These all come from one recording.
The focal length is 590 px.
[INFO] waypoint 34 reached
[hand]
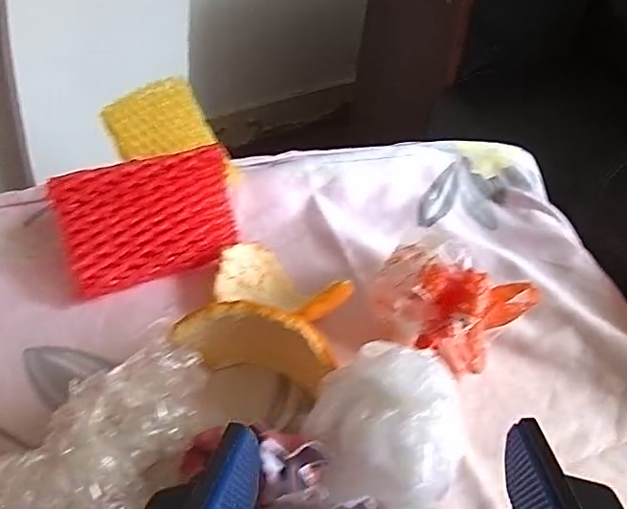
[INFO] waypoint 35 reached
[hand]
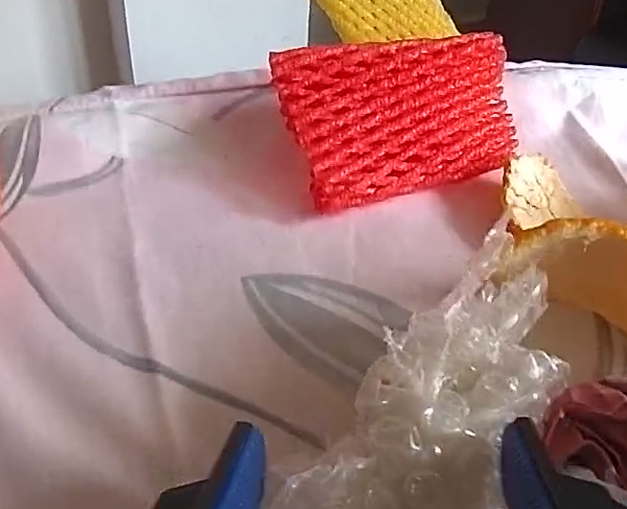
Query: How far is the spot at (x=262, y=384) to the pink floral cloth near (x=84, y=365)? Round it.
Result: Just about 5 centimeters.
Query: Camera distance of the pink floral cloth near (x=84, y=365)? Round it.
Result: It's roughly 17 centimeters from the lens.
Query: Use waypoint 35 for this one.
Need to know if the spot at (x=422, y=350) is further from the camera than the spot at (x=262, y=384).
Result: no
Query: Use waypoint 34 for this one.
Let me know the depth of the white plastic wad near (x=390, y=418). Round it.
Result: Maybe 18 centimeters.
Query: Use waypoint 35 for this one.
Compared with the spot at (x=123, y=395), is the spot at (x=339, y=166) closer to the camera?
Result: no
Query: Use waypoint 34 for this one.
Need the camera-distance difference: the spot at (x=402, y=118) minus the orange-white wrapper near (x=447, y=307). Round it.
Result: The spot at (x=402, y=118) sits 66 centimeters further back.
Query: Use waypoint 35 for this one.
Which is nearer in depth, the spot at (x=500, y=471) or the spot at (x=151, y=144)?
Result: Pretty sure it's the spot at (x=500, y=471).
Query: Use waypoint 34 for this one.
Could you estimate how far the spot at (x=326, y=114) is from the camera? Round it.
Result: 142 centimeters, roughly.
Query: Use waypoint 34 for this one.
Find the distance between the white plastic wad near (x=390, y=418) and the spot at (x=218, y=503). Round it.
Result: Somewhere around 10 centimeters.
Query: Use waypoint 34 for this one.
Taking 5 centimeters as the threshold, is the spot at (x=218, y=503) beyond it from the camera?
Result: yes
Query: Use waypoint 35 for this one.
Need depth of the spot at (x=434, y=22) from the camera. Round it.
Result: Looks like 25 centimeters.
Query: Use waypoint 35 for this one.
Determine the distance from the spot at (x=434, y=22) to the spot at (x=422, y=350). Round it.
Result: 18 centimeters or so.
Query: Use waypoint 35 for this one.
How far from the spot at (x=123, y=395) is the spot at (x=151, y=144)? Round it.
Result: About 12 centimeters.
